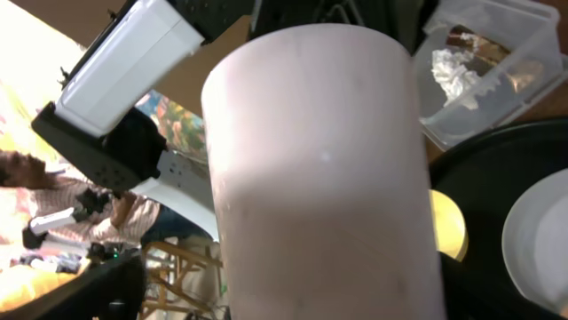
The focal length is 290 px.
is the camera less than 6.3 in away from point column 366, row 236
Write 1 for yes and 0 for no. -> 1
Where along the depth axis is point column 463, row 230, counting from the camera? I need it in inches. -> 13.5 in.
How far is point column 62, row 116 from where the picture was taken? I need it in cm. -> 29.3 cm.
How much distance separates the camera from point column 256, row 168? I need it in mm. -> 72 mm.
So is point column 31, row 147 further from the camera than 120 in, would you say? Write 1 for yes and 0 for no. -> 0
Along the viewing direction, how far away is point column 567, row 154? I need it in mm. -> 341 mm.
